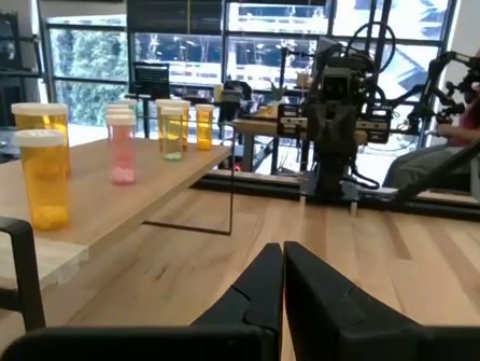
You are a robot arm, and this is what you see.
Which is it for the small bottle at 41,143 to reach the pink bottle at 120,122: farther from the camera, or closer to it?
farther
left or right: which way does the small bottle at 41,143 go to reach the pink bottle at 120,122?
right
